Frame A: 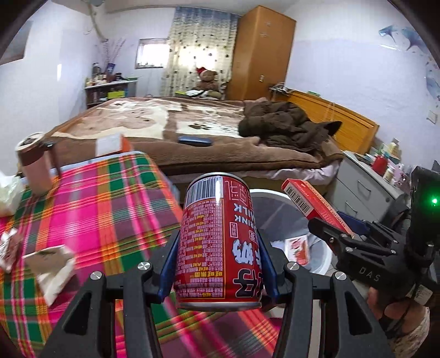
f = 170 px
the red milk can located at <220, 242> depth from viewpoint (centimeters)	8.1
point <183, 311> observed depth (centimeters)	16.1
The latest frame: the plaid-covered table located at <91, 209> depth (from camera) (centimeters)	25.0
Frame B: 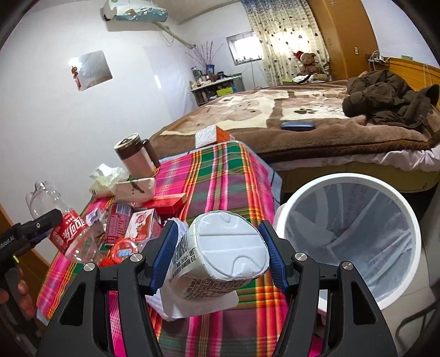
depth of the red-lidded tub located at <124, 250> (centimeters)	20.7
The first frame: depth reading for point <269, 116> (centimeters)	83.4
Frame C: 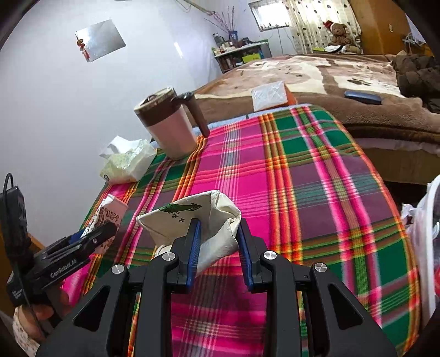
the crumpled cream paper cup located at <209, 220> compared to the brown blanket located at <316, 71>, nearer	crumpled cream paper cup
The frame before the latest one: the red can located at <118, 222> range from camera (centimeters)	25.6
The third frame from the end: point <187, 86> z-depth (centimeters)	219.1
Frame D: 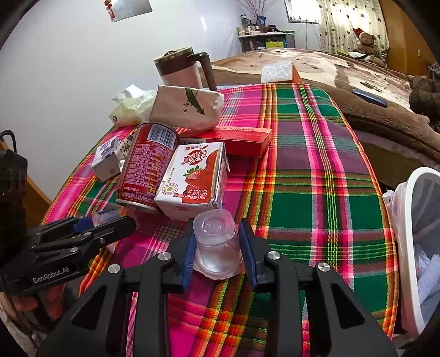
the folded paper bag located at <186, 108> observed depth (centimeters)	16.4
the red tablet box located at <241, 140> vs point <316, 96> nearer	red tablet box located at <241, 140>
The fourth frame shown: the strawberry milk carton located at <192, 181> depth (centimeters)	14.1
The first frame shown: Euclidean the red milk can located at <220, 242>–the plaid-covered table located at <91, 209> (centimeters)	29.0
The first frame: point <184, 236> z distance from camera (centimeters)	9.2
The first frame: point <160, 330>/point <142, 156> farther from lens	point <142, 156>
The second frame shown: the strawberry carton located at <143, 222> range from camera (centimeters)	26.7
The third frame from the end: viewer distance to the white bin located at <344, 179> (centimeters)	23.8
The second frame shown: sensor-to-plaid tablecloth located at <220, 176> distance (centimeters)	36.6
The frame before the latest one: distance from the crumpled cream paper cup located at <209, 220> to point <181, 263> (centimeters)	4.6
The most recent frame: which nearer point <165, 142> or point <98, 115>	point <165, 142>
